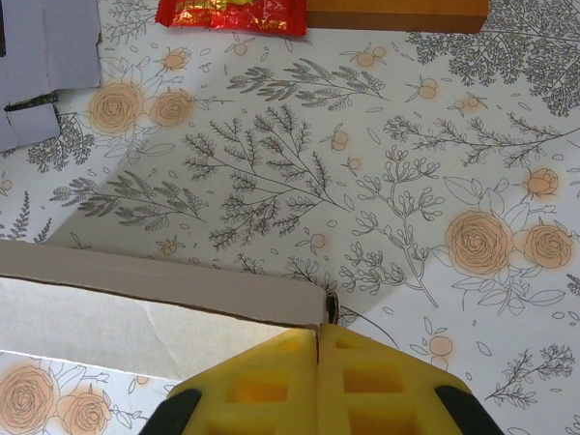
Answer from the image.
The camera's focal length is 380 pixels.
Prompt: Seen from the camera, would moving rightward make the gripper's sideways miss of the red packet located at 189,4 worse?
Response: Yes.

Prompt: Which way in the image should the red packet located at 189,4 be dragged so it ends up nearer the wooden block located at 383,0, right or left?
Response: Right.

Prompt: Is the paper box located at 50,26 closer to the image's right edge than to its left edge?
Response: No.

